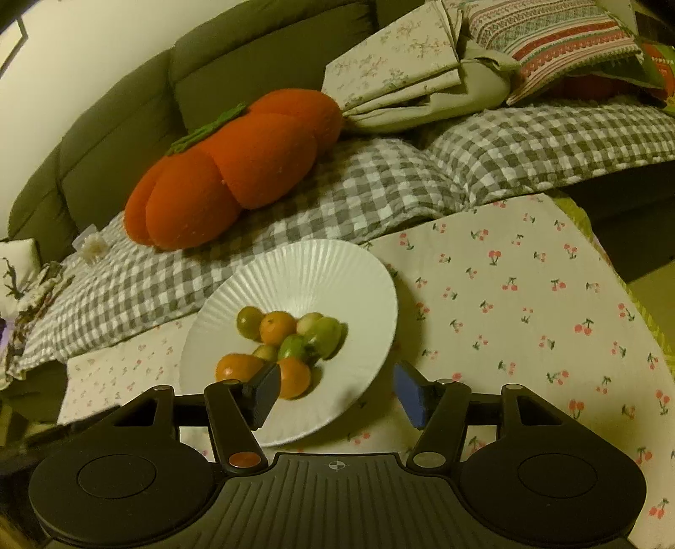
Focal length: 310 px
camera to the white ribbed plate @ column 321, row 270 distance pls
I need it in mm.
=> ~311 mm
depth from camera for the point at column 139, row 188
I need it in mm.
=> ~373 mm
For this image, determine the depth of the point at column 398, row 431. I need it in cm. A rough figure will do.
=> ~21 cm
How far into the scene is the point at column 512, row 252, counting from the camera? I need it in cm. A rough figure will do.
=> ~26 cm
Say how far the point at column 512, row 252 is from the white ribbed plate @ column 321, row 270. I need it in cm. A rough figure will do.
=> ~19 cm
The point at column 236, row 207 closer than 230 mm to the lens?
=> no
